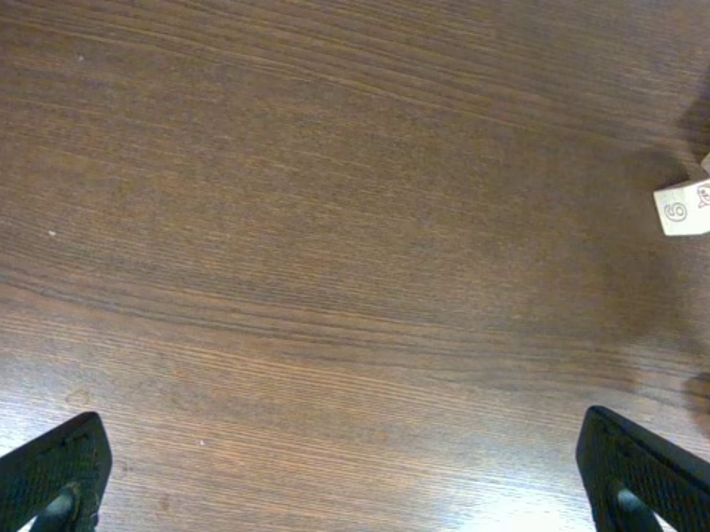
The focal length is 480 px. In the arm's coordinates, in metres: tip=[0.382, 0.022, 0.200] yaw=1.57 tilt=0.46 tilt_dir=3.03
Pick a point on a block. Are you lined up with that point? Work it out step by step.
Block: pixel (698, 206)
Where the gripper would land: (328, 319)
Offset right in the image: about 0.223 m
Offset up in the image: about 0.073 m
Image right, in the arm's axes = (cos(yaw), sin(yaw)) = (cos(1.57), sin(1.57)) = (0.001, 1.000)
Image up, in the arm's axes = (-sin(yaw), cos(yaw)) = (-1.000, 0.001)
Move = offset right * image right + offset up * image up = 0.223 * (0.001, 1.000) + 0.073 * (-1.000, 0.001) = (-0.073, 0.223) m
New position = tip + move = (0.382, 0.022) + (-0.073, 0.223) = (0.309, 0.245) m
Distance to move = sqrt((-0.073)^2 + 0.223^2) = 0.235 m
Lined up (within 0.02 m)? 0.235 >= 0.02, so no
